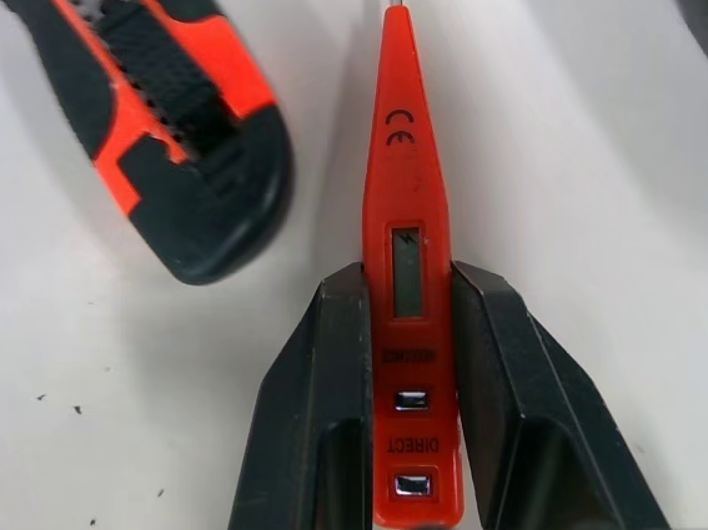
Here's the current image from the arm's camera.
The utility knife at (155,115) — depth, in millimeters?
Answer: about 97 mm
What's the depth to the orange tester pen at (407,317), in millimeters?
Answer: about 88 mm
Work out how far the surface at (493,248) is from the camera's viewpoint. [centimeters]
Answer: about 10.1 cm
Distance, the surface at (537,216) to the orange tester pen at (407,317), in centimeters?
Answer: about 3.9 cm
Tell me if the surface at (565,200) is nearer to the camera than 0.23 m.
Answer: yes
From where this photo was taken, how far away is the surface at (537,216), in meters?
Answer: about 0.103 m
